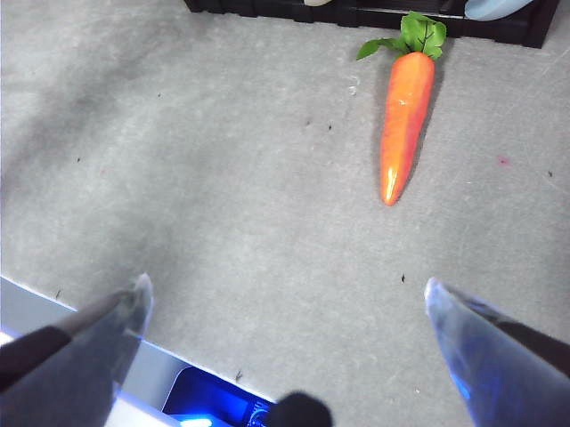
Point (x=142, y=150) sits 0.453 metres from the camera.
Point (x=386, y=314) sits 0.329 metres from the camera.
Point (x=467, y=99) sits 0.372 metres from the camera.
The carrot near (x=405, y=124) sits 0.348 metres from the camera.
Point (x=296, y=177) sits 0.392 metres from the camera.
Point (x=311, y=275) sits 0.356 metres from the camera.
